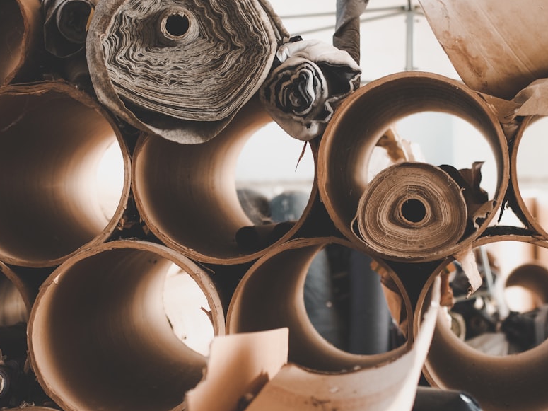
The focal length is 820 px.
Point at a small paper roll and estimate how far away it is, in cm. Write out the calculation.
Location: (411, 212)
Edges: (356, 218), (465, 206)
Size in pixels = sqrt((465 - 356)^2 + (218 - 206)^2) = 110 px
Actual size ≈ 17.0 cm
Distance from the camera = focal length * actual size / size in pixels = 820 * 17.0 / 110 = 126.7 cm
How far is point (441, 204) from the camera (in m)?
1.264
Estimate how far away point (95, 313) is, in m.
1.583
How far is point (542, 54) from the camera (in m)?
1.341
